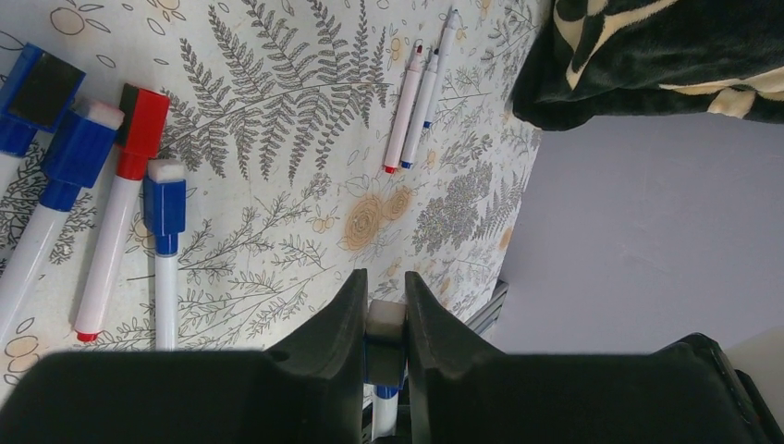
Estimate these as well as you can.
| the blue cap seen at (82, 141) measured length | 3.3 centimeters |
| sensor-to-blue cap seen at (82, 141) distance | 13.2 centimeters |
